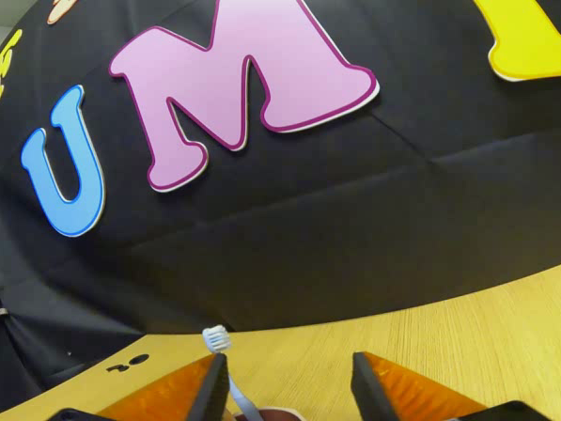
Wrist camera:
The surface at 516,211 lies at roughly 30.2 centimeters from the camera.
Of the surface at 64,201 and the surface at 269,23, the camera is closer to the surface at 269,23.
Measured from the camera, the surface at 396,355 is 29.9 centimeters away.
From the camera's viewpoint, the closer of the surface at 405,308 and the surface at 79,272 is the surface at 405,308.
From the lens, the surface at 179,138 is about 40.8 centimeters away.
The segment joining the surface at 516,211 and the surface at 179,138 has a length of 47.1 centimeters.
